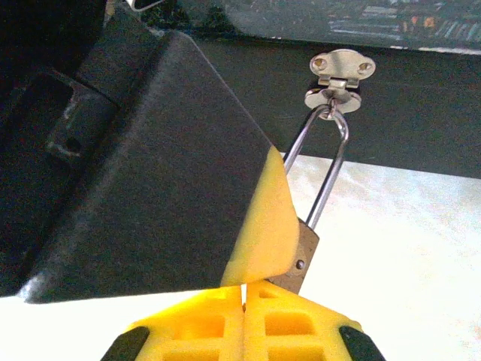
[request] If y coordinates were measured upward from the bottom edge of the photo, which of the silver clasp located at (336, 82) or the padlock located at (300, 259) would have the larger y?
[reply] the silver clasp
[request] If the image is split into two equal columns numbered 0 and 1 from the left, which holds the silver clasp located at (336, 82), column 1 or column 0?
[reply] column 1
